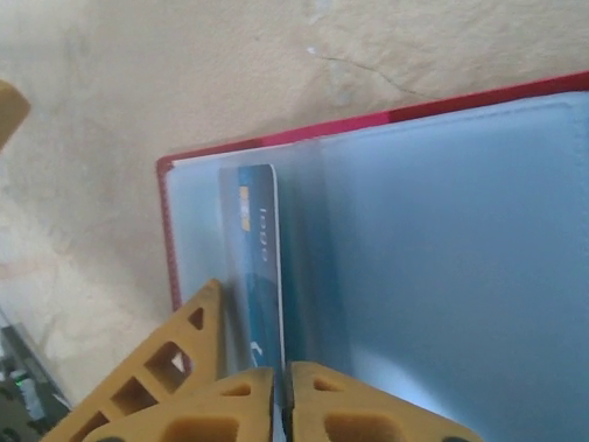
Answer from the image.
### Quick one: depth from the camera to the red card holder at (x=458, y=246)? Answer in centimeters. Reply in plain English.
The red card holder at (x=458, y=246) appears at a camera distance of 8.7 centimeters.

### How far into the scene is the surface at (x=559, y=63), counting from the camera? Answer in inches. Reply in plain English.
The z-distance from the camera to the surface at (x=559, y=63) is 3.0 inches.

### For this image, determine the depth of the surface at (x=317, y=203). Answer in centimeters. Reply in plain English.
The surface at (x=317, y=203) is at a depth of 11.2 centimeters.

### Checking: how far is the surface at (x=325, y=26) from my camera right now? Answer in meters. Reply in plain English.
Relative to the camera, the surface at (x=325, y=26) sits at a depth of 0.108 meters.

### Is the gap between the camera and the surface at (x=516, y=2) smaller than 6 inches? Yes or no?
yes

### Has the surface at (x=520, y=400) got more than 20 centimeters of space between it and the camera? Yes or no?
no

